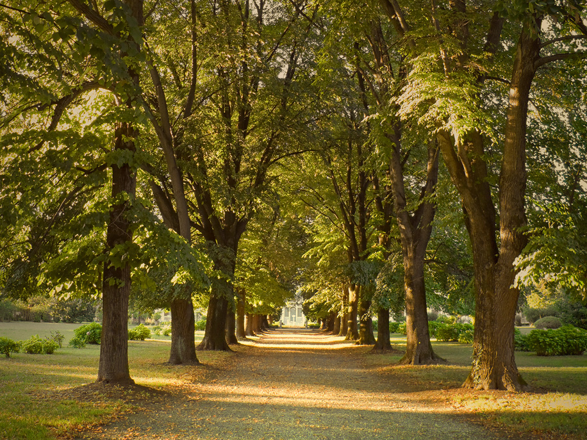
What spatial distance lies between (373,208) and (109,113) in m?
18.7

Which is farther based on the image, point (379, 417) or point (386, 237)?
point (386, 237)

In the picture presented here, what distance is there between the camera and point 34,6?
20.4ft

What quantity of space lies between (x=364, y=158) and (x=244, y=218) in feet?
17.5

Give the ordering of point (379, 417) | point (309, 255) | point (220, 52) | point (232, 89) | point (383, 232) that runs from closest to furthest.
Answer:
1. point (379, 417)
2. point (220, 52)
3. point (232, 89)
4. point (383, 232)
5. point (309, 255)

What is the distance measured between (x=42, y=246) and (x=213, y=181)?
7.37 metres

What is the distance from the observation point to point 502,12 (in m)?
6.61

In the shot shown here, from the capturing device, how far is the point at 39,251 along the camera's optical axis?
8536 millimetres

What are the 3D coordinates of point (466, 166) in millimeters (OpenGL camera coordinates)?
(3790, 1162, -10490)

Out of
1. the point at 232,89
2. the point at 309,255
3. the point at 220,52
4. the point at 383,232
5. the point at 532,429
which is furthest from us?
the point at 309,255

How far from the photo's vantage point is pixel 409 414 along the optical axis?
8307 millimetres

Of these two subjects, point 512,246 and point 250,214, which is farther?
point 250,214

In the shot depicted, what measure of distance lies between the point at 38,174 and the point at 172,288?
7.82 m

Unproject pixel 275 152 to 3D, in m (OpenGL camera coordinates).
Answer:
(-0.75, 2.76, -19.71)

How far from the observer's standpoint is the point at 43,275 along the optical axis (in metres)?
8.80

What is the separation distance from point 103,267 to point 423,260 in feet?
37.1

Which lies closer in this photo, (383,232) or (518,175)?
(518,175)

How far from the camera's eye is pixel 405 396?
10548 millimetres

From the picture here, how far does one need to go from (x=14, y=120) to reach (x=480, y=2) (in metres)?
11.6

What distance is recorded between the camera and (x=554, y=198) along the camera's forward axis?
983 cm

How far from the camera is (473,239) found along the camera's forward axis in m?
10.4

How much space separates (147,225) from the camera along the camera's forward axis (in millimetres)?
8968

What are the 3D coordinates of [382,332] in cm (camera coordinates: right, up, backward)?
(413, -518, -2219)
